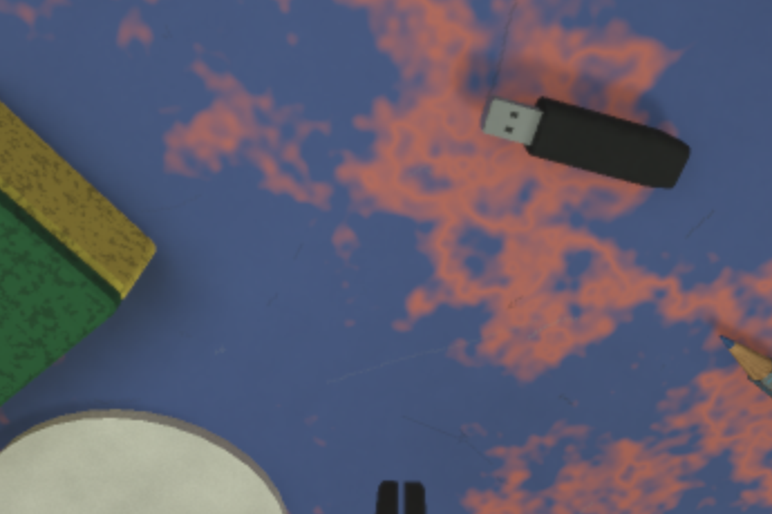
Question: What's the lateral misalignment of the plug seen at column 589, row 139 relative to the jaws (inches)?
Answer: right: 1.7 in

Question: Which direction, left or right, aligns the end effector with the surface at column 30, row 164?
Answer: left

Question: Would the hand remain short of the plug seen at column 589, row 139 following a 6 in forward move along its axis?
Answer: no

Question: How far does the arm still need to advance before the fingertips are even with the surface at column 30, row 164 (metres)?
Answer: 0.064 m

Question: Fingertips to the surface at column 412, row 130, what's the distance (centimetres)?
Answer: 8.8 cm

